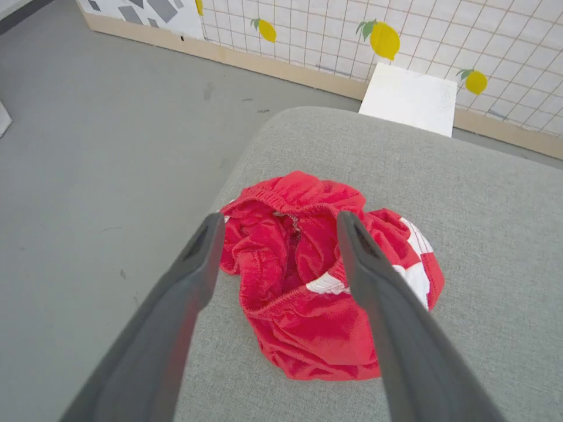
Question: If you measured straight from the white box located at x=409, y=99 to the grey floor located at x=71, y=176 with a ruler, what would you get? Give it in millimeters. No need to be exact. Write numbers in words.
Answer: nine hundred thirty-one millimetres

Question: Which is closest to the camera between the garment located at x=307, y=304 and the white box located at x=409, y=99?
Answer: the garment

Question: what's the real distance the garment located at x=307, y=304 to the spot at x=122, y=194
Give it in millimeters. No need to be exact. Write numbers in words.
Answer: six hundred ninety-three millimetres

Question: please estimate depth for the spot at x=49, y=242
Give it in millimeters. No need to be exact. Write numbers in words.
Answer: six hundred sixty-nine millimetres

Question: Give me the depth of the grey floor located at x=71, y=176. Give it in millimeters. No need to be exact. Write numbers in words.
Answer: seven hundred sixty-two millimetres

